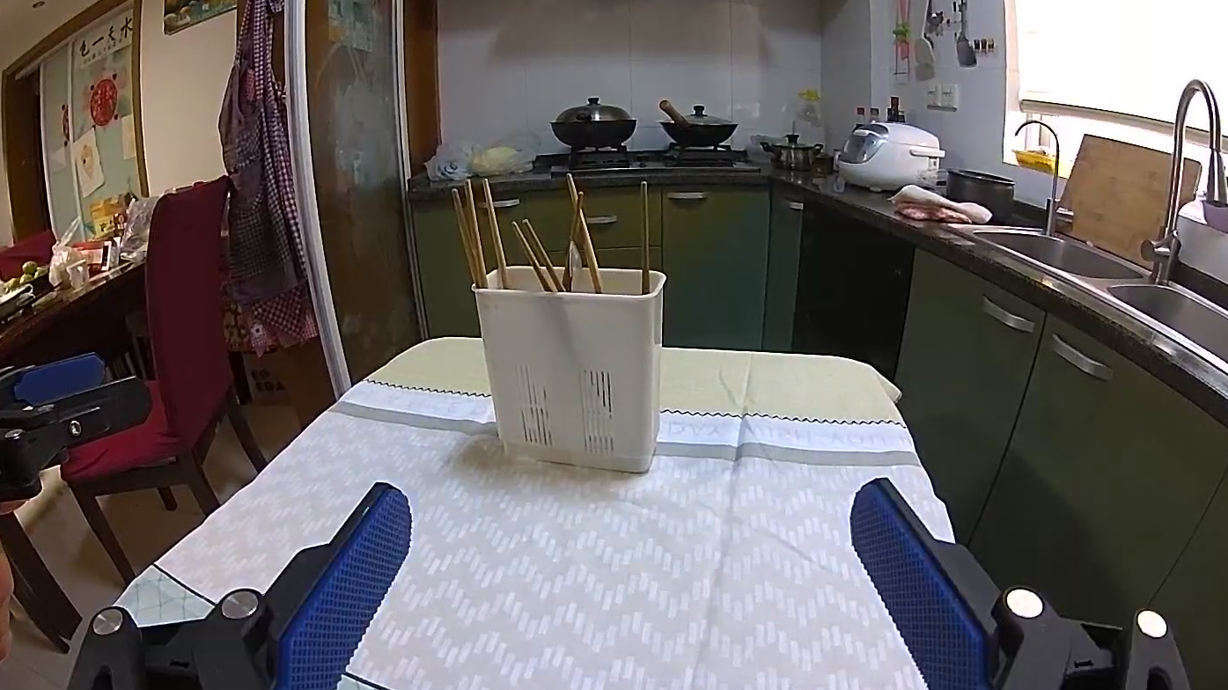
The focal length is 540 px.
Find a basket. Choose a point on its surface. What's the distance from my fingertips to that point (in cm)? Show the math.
Where the fingertips would meet: at (628, 490), depth ≈ 12.9 cm
Basket: at (573, 361), depth ≈ 40.5 cm
Ahead = object depth − fingertip depth = 40.5 − 12.9 = 27.6 cm
Right of the fingertips ≈ -3.9 cm
Down from the fingertips ≈ -2.1 cm
Straight-line distance = √(ahead² + right² + down²) = √(27.6² + (-3.9)² + (-2.1)²) = 28.0 cm
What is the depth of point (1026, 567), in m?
0.671
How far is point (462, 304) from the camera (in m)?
1.909
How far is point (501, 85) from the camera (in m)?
2.084
